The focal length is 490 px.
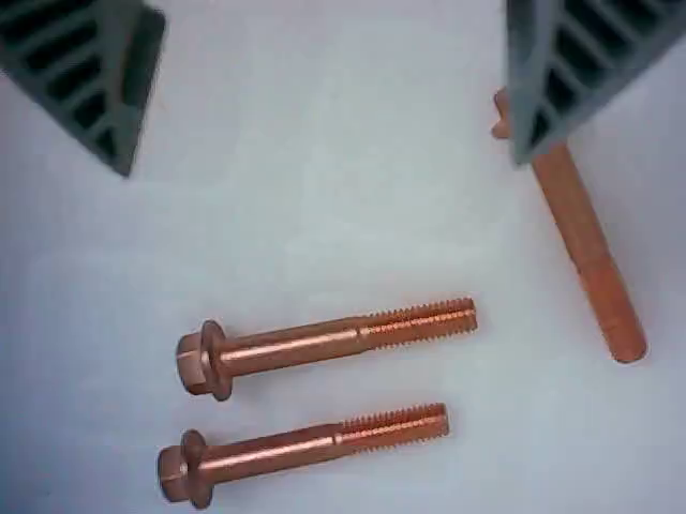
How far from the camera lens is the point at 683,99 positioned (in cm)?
21.3

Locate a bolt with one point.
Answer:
(300, 455)
